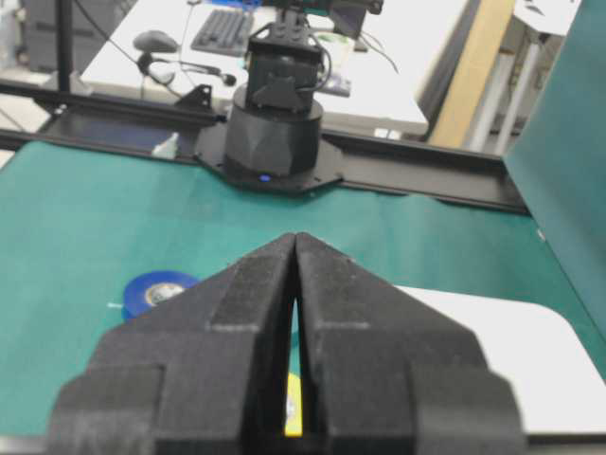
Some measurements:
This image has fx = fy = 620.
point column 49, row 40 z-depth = 314.2 cm
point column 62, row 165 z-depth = 75.5 cm
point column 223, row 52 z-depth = 141.4 cm
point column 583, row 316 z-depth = 66.5 cm
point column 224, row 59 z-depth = 138.7 cm
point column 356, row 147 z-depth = 94.4 cm
